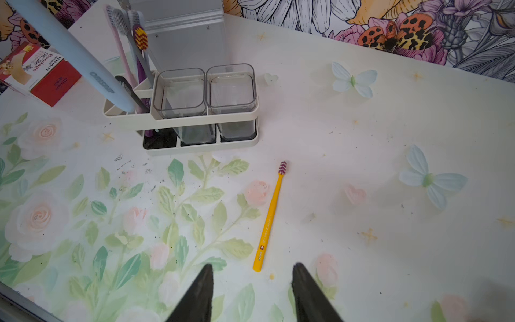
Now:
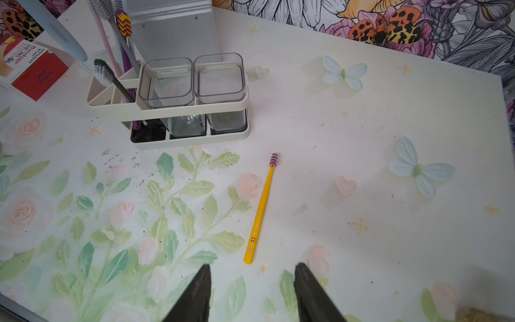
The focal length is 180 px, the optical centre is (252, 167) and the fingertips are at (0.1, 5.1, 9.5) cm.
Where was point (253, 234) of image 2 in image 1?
[262, 242]
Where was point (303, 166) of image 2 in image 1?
[312, 174]
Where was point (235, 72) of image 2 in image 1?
[246, 82]
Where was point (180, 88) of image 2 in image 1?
[192, 97]
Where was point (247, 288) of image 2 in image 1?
[256, 295]
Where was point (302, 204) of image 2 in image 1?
[311, 212]
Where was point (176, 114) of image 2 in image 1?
[188, 123]
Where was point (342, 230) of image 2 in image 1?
[351, 239]
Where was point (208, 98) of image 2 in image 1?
[220, 109]
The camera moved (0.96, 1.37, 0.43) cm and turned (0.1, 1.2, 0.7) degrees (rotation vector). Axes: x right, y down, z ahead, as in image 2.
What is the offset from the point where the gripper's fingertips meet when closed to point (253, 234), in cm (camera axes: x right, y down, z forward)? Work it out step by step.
Match in image 1: (262, 242)
Lens distortion: small
With the camera's turn undone = (262, 242) rotated by (-0.1, -1.2, -0.7) degrees = (259, 242)
Shift in y = 242 - 234 = 8 px, too small to triangulate
Depth ≈ 29.1 cm
Right of the camera ≈ 0.2 cm
Down from the camera ≈ 10.0 cm
From the fingertips = (right, down, depth) - fingertips = (0.2, 10.0, 29.1) - (0.1, 5.1, 9.5) = (0.1, 4.9, 19.6) cm
If I closed now, would that point be between the fingertips? no
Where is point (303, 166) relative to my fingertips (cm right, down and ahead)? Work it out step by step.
Match in image 1: (312, 174)
Lens distortion: small
With the camera's turn undone = (312, 174) rotated by (-0.1, -1.2, -0.7) degrees = (308, 174)
Shift in y = 174 - 166 = 8 px, too small to triangulate
Depth ≈ 34.1 cm
Right of the camera = (x - centre x) × depth / focal length = (303 - 252) × 34.1 / 180 = 9.7 cm
Down from the camera = (y - centre y) × depth / focal length = (166 - 167) × 34.1 / 180 = -0.2 cm
From the fingertips = (right, down, depth) - fingertips = (9.7, -0.2, 34.1) - (0.1, 5.1, 9.5) = (9.6, -5.3, 24.6) cm
If I closed now, would that point be between the fingertips? no
